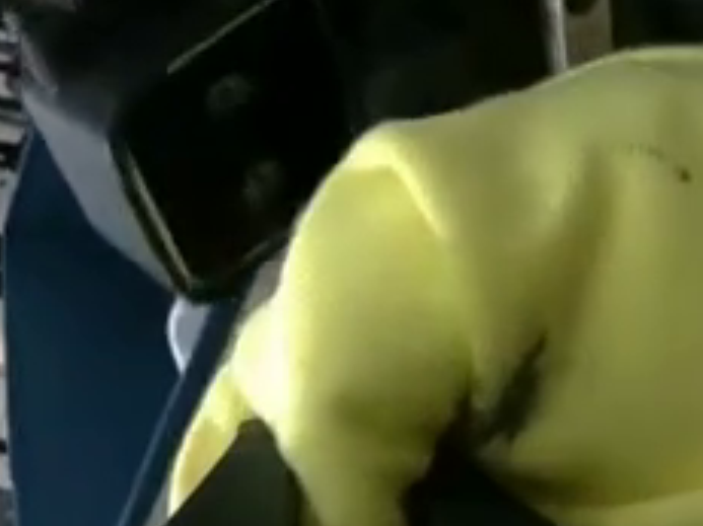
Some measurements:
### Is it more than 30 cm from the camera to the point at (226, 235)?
No

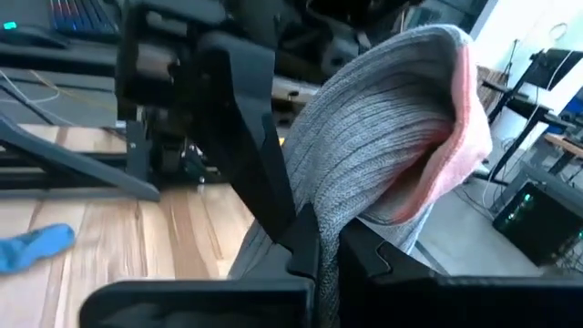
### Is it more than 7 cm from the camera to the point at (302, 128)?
Yes

